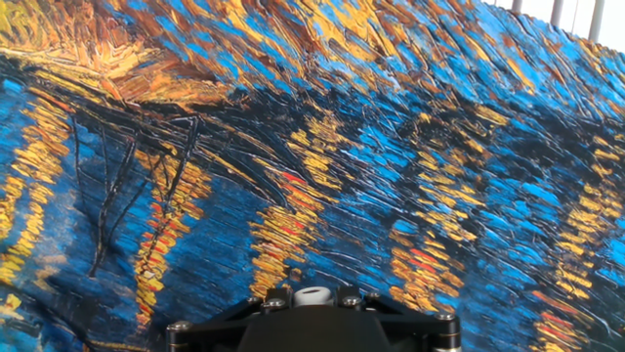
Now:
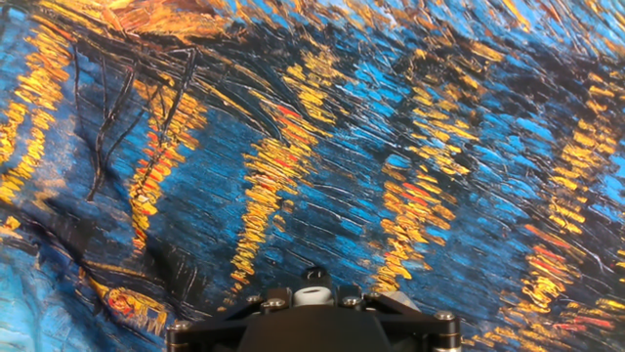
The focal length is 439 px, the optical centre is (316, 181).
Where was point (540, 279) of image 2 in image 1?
[548, 345]
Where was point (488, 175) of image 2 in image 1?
[495, 241]
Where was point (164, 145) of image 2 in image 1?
[168, 215]
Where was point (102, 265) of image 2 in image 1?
[105, 344]
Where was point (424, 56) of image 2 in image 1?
[428, 120]
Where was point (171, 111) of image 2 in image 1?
[174, 181]
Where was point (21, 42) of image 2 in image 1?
[17, 114]
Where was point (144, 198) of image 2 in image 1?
[150, 273]
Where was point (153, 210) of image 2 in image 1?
[160, 286]
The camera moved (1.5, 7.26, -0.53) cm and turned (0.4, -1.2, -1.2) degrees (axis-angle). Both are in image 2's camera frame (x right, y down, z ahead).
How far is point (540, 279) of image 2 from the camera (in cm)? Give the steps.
Same point in image 1: (548, 345)
Lens distortion: small
Corrected for the turn = (548, 345) rotated by (-0.4, 1.2, 1.2) degrees = (557, 355)
Shift in y = 355 − 279 = 76 px
Pixels from centre = 355 − 181 = 174 px
Depth = (focal length × move down − pixels from centre × move ahead) / shift = (439 × 7.26 − 174 × (-0.53)) / 76 = (3187.14 − (-92.22)) / 76 = 3279.36 / 76 = 43.1 cm
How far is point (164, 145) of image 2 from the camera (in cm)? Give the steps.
Same point in image 1: (168, 215)
Lens distortion: small
Corrected for the turn = (168, 215) rotated by (-0.4, 1.2, 1.2) degrees = (177, 215)
Shift in y = 215 − 145 = 70 px
Pixels from centre = 215 − 181 = 34 px
Depth = (focal length × move down − pixels from centre × move ahead) / shift = (439 × 7.26 − 34 × (-0.53)) / 70 = (3187.14 − (-18.02)) / 70 = 3205.16 / 70 = 45.8 cm
